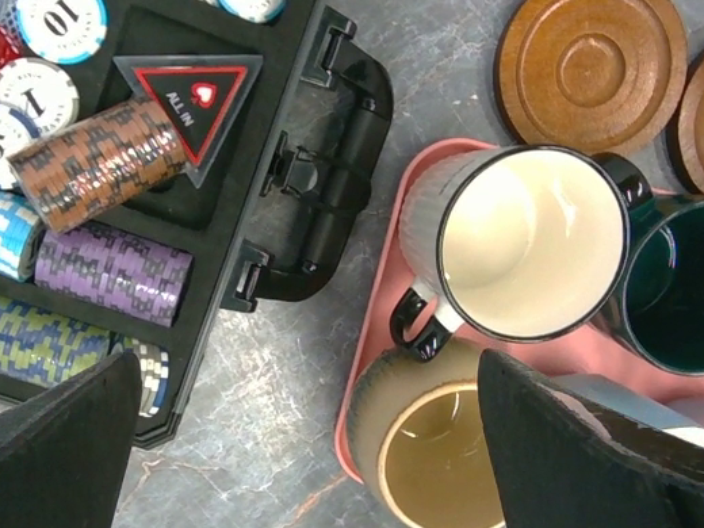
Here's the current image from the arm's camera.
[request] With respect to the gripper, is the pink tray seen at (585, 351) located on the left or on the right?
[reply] Right.
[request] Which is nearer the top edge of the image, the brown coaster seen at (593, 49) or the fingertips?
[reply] The brown coaster seen at (593, 49).
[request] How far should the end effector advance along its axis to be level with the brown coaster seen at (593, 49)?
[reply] ~235 mm.
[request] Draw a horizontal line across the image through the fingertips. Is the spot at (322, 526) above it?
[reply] No.
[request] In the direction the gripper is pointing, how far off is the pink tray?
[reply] ~124 mm.
